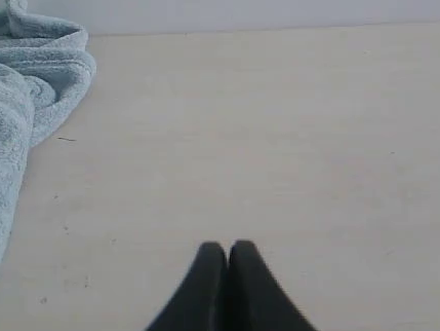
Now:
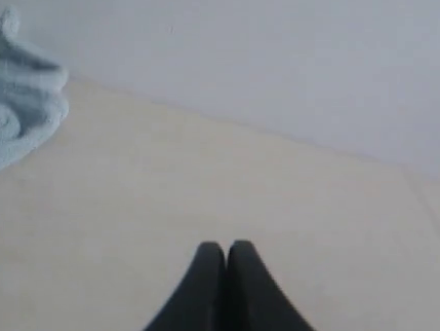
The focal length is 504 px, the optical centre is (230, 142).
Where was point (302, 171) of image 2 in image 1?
[341, 56]
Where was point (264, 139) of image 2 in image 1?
[295, 37]
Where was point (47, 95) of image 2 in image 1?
[71, 57]
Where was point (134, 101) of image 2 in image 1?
[158, 39]
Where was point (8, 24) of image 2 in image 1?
[15, 2]
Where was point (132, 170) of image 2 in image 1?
[170, 103]
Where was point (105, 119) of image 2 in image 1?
[133, 65]
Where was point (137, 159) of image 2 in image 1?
[173, 92]
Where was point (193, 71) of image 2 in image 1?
out of view
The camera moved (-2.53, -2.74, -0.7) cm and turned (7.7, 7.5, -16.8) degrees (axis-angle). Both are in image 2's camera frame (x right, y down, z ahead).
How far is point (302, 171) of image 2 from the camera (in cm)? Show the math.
Match in image 1: (341, 56)
Lens distortion: small
Corrected for the turn = (341, 56) rotated by (-7.7, -7.5, 16.8) degrees = (283, 150)
Shift in y = 150 - 171 = -21 px
Pixels from centre = 150 - 142 = 8 px
Depth = (focal length × move down - pixels from centre × move ahead) / shift = (504 × (-2.74) - 8 × (-0.7)) / (-21) = (-1380.96 - (-5.6)) / (-21) = -1375.36 / (-21) = 65.5 cm
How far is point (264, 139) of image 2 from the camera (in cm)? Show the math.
Match in image 1: (295, 37)
Lens distortion: small
Corrected for the turn = (295, 37) rotated by (-7.7, -7.5, 16.8) degrees = (246, 119)
Shift in y = 119 - 139 = -20 px
Pixels from centre = 119 - 142 = -23 px
Depth = (focal length × move down - pixels from centre × move ahead) / shift = (504 × (-2.74) - (-23) × (-0.7)) / (-20) = (-1380.96 - 16.1) / (-20) = -1397.06 / (-20) = 69.9 cm
